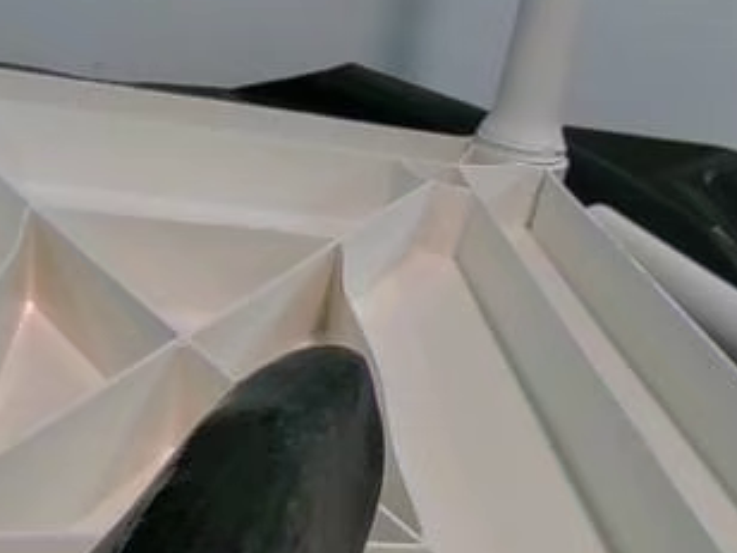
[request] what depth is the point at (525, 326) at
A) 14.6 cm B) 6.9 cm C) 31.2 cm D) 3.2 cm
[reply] C
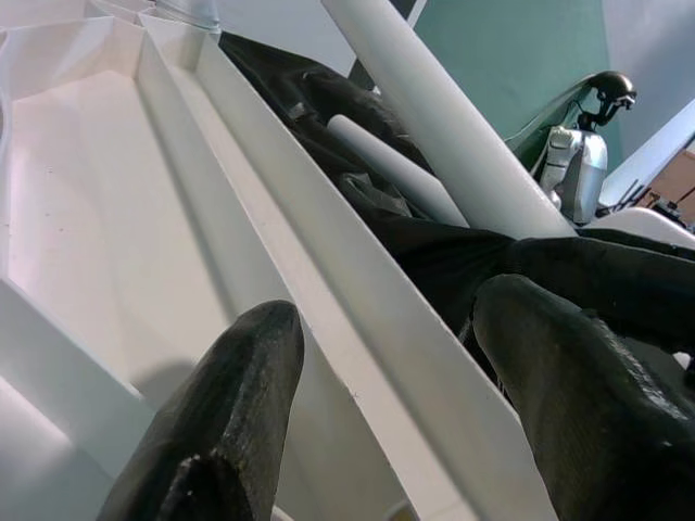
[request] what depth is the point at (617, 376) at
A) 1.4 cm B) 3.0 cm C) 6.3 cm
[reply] C
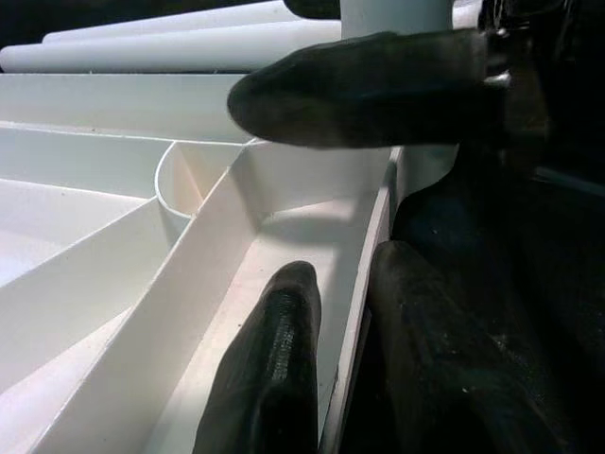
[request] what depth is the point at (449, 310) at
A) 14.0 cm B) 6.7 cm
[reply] B
